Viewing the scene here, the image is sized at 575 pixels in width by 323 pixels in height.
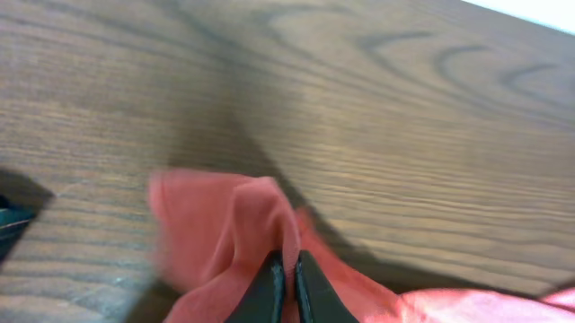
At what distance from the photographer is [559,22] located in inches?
15.55

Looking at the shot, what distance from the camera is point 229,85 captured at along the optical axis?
0.250 metres

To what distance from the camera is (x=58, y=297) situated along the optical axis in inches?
7.26

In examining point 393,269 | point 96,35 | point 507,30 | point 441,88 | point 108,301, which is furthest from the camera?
point 507,30

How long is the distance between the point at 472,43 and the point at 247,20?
0.279 metres

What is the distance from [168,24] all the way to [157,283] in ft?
0.675

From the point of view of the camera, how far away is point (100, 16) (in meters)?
0.230

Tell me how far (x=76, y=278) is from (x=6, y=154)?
0.095 m

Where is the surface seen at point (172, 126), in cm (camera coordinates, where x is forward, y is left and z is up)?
(22.8, 9.2, 2.8)

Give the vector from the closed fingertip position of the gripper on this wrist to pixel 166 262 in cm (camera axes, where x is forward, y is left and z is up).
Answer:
(11.1, 8.6, -3.8)

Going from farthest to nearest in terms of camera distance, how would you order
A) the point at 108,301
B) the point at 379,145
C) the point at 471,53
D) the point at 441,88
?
the point at 471,53 > the point at 441,88 > the point at 379,145 > the point at 108,301

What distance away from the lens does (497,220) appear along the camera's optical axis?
30.7 centimetres

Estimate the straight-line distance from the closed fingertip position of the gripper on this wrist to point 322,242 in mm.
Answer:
155

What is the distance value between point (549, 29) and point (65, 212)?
1.990 feet

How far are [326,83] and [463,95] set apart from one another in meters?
0.172

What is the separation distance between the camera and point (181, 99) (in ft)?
0.770

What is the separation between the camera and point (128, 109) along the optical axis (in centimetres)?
22.1

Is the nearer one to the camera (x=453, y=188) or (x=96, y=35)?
(x=96, y=35)

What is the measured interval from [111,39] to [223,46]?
0.285ft

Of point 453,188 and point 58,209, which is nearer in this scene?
point 58,209

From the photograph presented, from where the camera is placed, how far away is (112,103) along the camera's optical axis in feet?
0.718

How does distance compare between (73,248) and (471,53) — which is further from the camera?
(471,53)

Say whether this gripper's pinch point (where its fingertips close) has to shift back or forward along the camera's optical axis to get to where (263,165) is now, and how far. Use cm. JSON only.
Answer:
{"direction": "forward", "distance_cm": 14.8}

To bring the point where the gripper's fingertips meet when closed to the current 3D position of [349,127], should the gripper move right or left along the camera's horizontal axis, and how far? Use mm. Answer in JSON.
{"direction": "right", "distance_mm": 57}

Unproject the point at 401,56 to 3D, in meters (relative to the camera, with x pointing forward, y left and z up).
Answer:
(0.316, -0.121, 0.115)

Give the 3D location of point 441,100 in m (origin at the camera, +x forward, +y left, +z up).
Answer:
(0.320, -0.168, 0.069)

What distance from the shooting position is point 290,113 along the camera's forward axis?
261 mm
